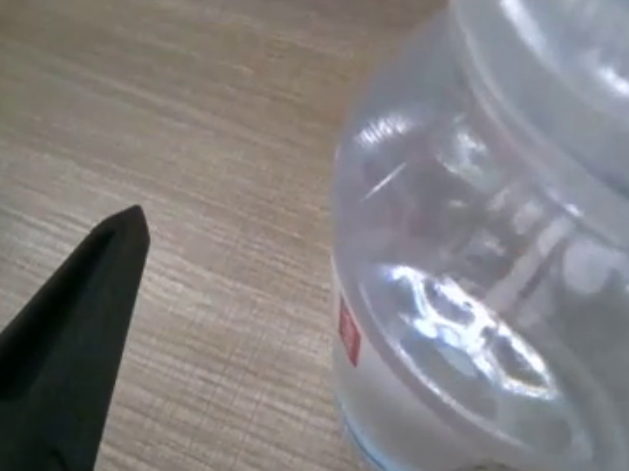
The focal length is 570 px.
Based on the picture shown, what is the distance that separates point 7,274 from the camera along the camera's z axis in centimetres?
22.1

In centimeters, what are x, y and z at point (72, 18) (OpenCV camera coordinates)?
(-12.0, -10.8, 28.5)

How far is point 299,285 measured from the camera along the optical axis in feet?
0.711

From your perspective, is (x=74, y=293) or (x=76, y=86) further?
(x=76, y=86)

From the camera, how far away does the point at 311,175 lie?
239 mm

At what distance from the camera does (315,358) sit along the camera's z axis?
0.204 metres

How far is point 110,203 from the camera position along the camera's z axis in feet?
0.767

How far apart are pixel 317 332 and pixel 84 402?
127 millimetres

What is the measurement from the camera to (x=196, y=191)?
236 mm

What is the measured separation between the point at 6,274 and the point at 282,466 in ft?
0.425

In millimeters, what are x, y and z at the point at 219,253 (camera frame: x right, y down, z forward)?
(-37, 7, 223)

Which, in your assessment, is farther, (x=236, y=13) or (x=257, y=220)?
(x=236, y=13)

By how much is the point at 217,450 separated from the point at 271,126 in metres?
0.136

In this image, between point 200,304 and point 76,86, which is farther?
point 76,86

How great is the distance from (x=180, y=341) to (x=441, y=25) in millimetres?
185

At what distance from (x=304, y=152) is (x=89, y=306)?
6.43 inches

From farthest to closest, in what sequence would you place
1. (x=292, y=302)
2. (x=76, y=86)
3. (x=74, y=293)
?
(x=76, y=86), (x=292, y=302), (x=74, y=293)

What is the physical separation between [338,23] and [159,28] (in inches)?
3.43

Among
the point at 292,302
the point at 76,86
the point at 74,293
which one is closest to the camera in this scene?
the point at 74,293

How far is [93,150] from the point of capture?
9.70 inches

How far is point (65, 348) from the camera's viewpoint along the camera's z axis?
0.273 ft

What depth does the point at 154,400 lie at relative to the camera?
0.199 meters

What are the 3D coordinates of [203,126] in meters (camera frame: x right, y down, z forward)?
(-0.048, -0.048, 0.251)
